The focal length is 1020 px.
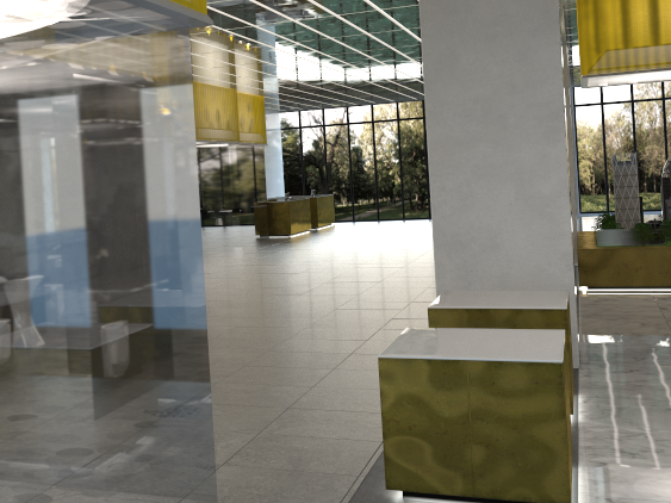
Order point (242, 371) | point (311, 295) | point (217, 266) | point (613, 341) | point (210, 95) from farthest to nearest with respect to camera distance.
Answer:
point (210, 95) → point (217, 266) → point (311, 295) → point (613, 341) → point (242, 371)

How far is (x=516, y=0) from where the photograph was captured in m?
14.0

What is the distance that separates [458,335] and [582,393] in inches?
145

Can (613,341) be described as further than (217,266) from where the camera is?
No

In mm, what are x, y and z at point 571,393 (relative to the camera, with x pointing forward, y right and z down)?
(11233, 2168, 1374)

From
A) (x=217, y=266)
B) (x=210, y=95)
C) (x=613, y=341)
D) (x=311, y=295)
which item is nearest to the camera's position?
(x=613, y=341)

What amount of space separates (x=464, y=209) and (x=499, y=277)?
3.16ft

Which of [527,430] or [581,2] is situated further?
[581,2]

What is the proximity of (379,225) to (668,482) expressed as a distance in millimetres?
40519

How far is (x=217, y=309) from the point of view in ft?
67.8

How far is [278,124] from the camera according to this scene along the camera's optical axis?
54.4 m

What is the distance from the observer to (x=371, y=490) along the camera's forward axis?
8896 mm

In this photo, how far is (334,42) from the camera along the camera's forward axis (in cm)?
2684

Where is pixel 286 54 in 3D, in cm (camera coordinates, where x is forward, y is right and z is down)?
(2851, -129, -539)

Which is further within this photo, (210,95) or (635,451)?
(210,95)

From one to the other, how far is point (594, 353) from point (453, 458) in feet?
23.8

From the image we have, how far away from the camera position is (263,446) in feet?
33.5

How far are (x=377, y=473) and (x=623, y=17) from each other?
47.2 ft

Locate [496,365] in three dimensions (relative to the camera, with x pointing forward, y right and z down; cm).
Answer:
(835, 111, 83)

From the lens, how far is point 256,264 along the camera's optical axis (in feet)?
102

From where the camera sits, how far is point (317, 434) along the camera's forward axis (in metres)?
10.7

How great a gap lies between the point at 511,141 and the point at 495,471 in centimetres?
658

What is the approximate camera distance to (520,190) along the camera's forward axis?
46.6 feet
